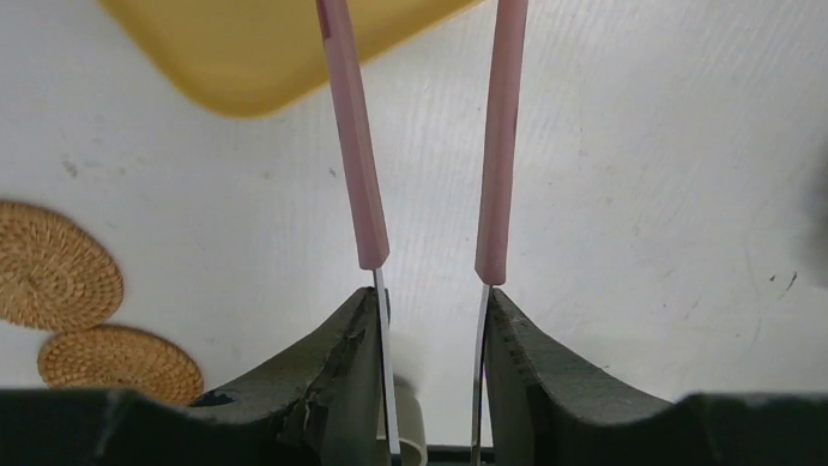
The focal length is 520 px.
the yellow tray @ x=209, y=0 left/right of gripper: left
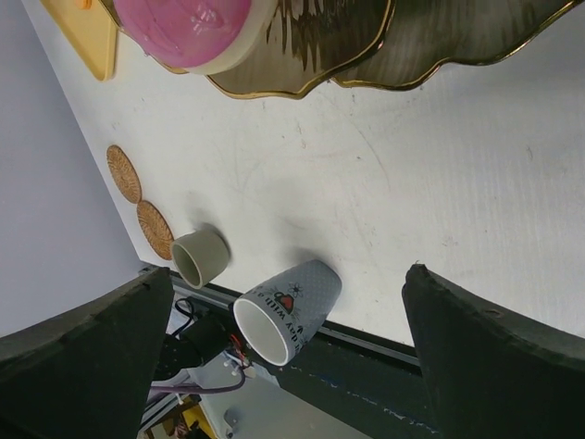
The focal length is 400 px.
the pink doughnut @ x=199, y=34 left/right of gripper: left
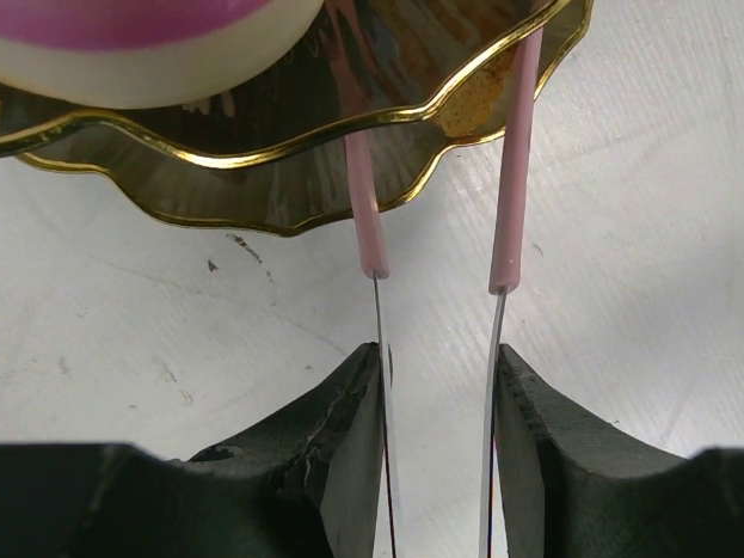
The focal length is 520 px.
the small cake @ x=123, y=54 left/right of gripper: left
